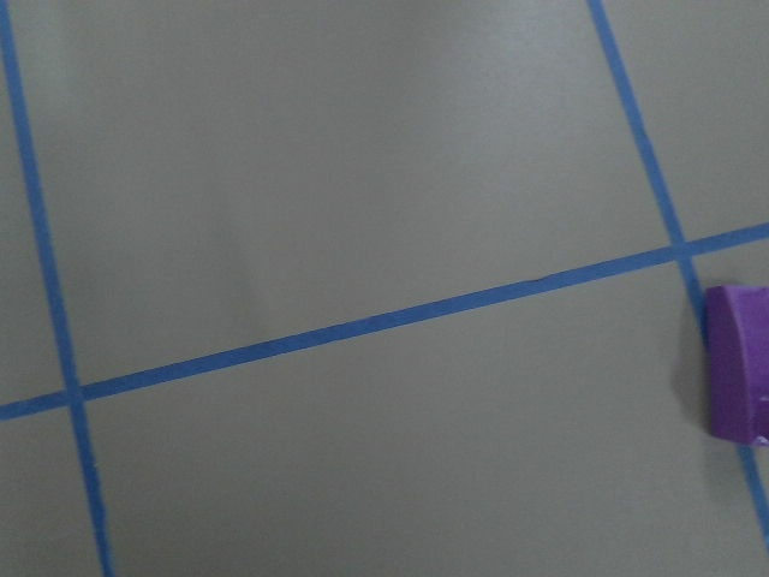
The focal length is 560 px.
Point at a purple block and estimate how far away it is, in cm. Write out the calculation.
Position in the image: (738, 309)
Edges: (737, 286), (737, 441)
Apparent span = 441 − 286 = 155 px
Real span ≈ 9.1 cm
Distance = focal length × real span / apparent span = 560 × 9.1 / 155 = 32.9 cm
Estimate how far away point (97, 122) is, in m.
0.37
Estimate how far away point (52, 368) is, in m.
0.35
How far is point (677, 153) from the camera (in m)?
0.37
